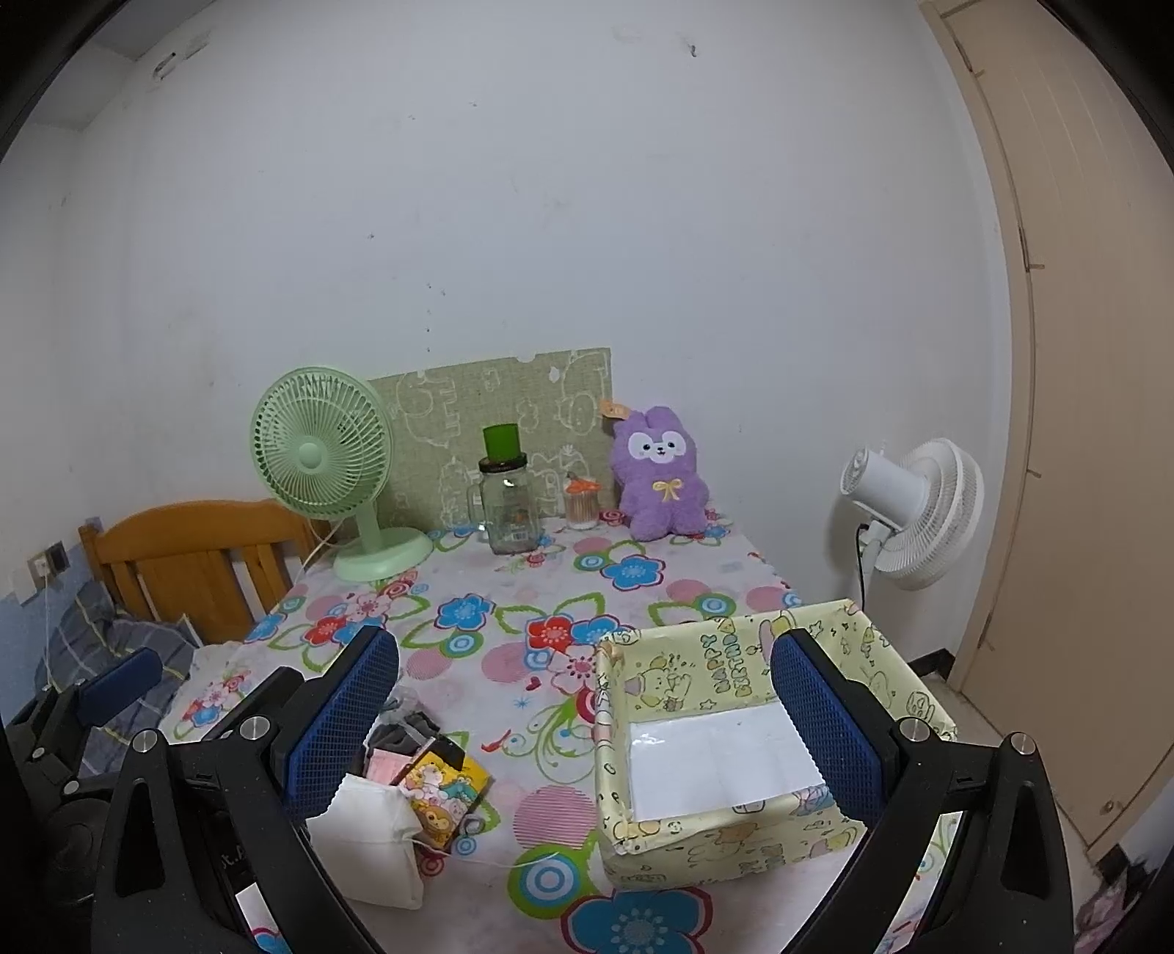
Does the purple plush measure wider than 11 in across?
Answer:
Nope.
